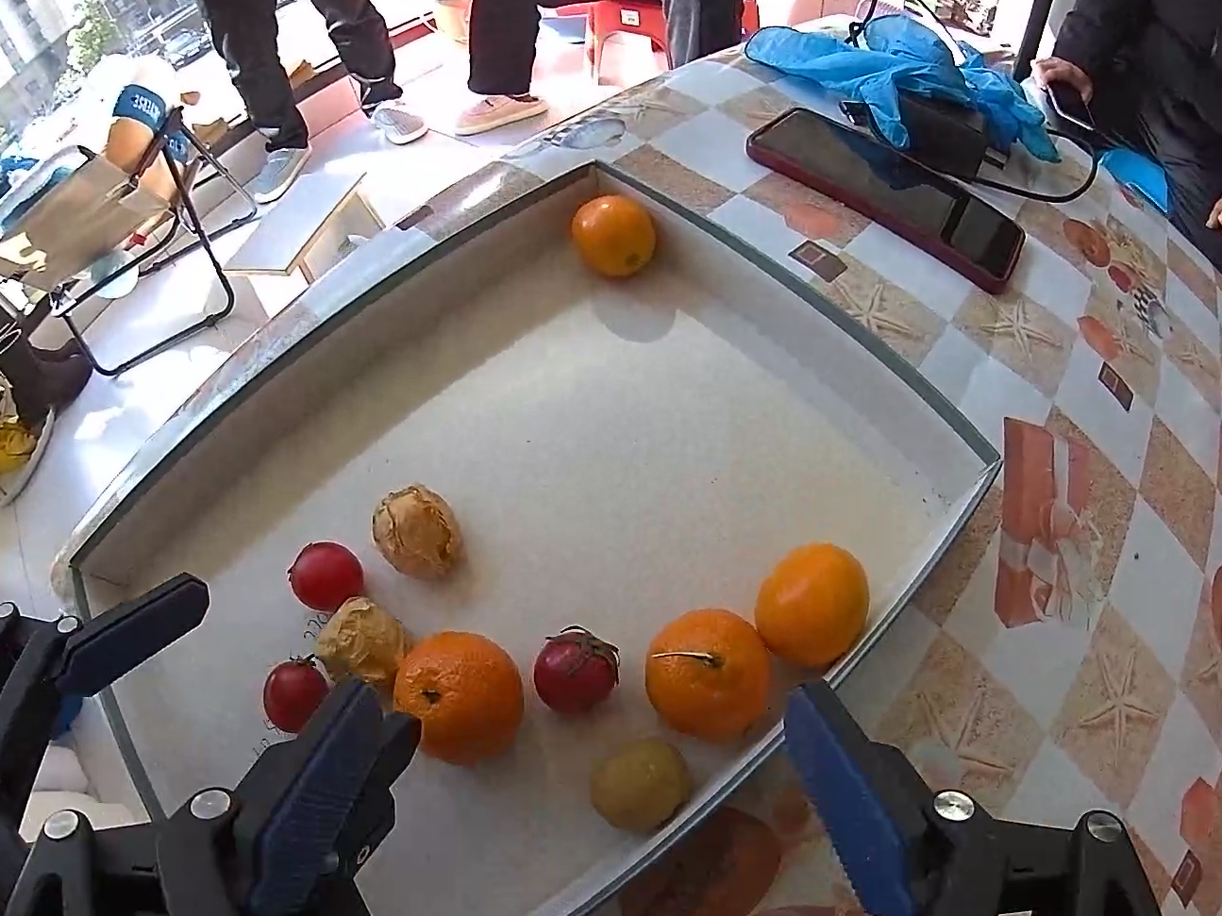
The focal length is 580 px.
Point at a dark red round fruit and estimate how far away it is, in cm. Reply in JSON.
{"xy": [574, 673], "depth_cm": 15.6}
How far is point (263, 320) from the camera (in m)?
1.005
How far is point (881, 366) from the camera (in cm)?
17.8
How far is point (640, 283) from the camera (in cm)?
23.2
